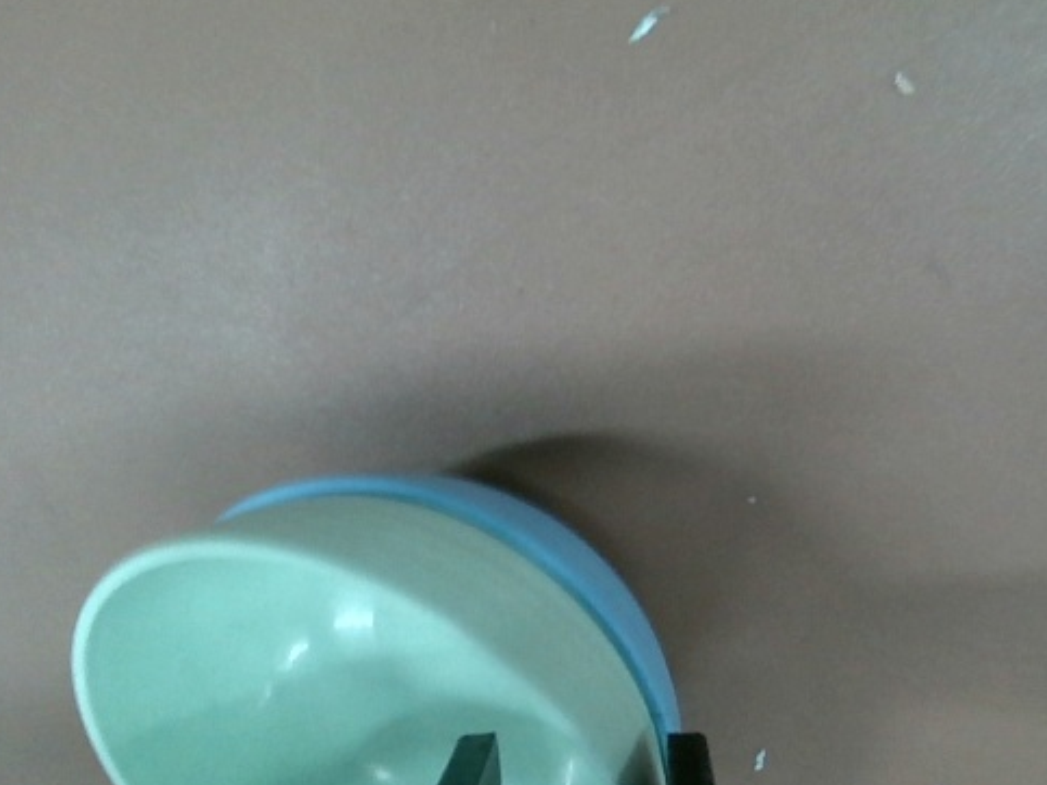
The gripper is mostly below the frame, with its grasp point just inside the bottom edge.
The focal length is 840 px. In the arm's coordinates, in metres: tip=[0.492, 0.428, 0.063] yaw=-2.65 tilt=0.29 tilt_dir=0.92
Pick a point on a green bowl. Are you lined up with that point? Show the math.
Green bowl: at (287, 666)
Spot straight below the gripper: (649, 655)
Gap right in the picture ≈ -0.081 m
Gap up in the picture ≈ 0.005 m
Picture right, in the arm's axes = (cos(yaw), sin(yaw)) = (cos(-2.65), sin(-2.65)) = (-0.882, -0.472)
Picture up, in the arm's axes = (-sin(yaw), cos(yaw)) = (0.472, -0.882)
Move = gap right · picture right + gap up · picture up = -0.081 · (-0.882, -0.472) + 0.005 · (0.472, -0.882) = (0.074, 0.034) m
Goal = tip + move = (0.492, 0.428) + (0.074, 0.034) = (0.566, 0.462) m
Length of the move = √(0.074² + 0.034²) = 0.081 m
Lined up (within 0.02 m)? 0.081 ≥ 0.02, so no
